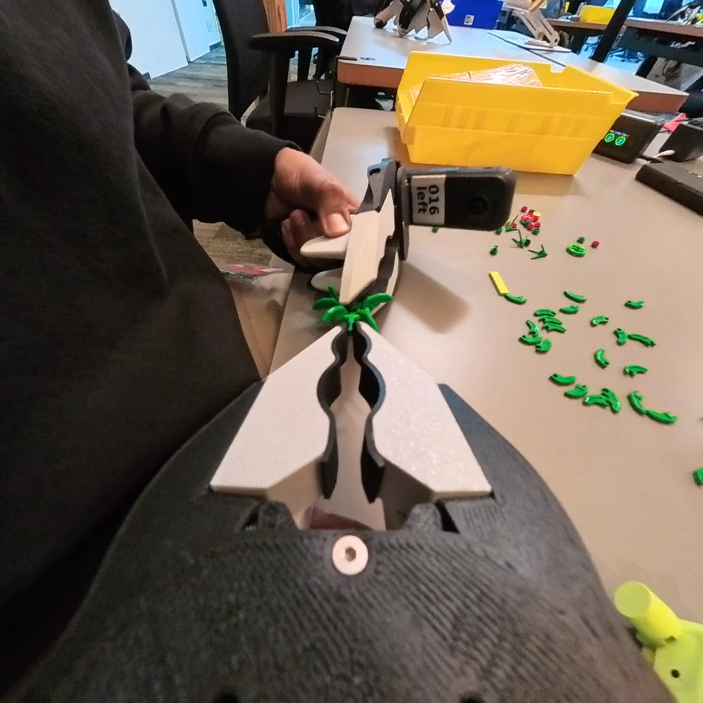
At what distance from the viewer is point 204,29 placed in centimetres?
433.7

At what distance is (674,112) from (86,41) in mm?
1052

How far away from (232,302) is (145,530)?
0.699 feet

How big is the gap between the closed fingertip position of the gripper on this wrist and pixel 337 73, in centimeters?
75.0

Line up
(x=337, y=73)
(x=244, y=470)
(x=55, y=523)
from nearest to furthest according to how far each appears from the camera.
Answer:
(x=244, y=470) → (x=55, y=523) → (x=337, y=73)

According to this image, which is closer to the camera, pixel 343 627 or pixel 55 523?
pixel 343 627

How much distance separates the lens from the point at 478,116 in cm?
40.9

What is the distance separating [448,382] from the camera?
21.3cm

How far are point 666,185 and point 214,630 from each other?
69.3cm

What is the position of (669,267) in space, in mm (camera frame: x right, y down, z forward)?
(348, -92, 323)

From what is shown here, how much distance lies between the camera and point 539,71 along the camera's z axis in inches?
20.39

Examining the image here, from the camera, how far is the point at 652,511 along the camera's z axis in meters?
0.166

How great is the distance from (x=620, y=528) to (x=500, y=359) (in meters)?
0.117

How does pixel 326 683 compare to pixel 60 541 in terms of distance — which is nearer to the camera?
pixel 326 683

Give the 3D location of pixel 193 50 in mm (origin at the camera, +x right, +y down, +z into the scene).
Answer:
(-2169, -4121, 4041)

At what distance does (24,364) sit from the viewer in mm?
119

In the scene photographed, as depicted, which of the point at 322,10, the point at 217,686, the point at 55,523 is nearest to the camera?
the point at 217,686

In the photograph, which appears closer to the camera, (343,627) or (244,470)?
(343,627)

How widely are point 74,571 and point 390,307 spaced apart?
24.3 cm

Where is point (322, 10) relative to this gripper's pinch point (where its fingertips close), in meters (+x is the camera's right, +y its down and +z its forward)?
(-0.172, -2.032, 1.615)

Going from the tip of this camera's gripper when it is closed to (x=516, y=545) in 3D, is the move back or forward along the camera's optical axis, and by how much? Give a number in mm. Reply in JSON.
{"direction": "back", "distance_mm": 98}

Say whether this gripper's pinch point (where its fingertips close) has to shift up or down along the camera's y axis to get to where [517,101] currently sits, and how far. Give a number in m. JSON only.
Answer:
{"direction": "up", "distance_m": 0.319}

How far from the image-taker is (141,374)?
159 mm

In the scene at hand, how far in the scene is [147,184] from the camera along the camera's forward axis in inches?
8.04

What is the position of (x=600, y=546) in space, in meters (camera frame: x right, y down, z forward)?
(0.130, 0.102, 0.154)

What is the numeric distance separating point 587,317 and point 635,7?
6.680 metres

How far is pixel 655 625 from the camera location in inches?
4.65
